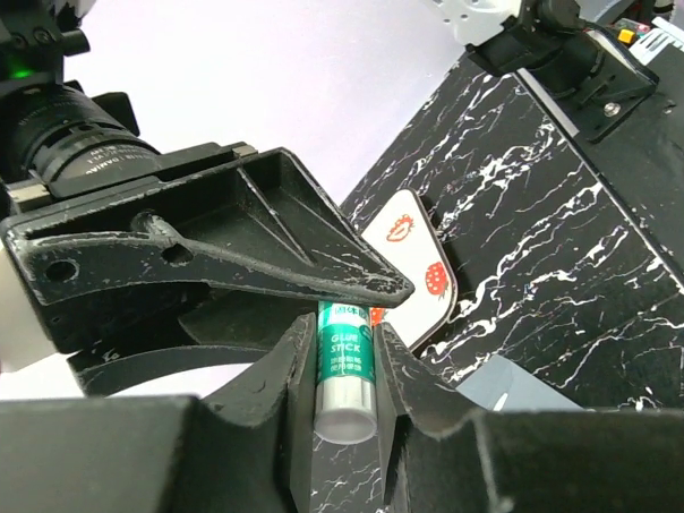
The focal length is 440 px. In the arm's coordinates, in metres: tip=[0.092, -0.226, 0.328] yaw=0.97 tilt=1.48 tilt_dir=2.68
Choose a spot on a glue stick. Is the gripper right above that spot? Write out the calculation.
Glue stick: pixel (345, 419)
Spot straight below the gripper: (350, 333)
Offset right in the image ≈ 0.008 m
Offset up in the image ≈ -0.031 m
Image right, in the arm's axes = (cos(yaw), sin(yaw)) = (cos(0.97), sin(0.97)) = (0.565, 0.825)
Image up, in the arm's axes = (-sin(yaw), cos(yaw)) = (-0.825, 0.565)
Move = offset right · image right + offset up · image up = 0.008 · (0.565, 0.825) + (-0.031) · (-0.825, 0.565) = (0.030, -0.011) m
New position = tip + move = (0.092, -0.226) + (0.030, -0.011) = (0.122, -0.237) m
Length of the move = √(0.030² + (-0.011)²) = 0.032 m
Lined up (within 0.02 m)? 0.032 ≥ 0.02, so no
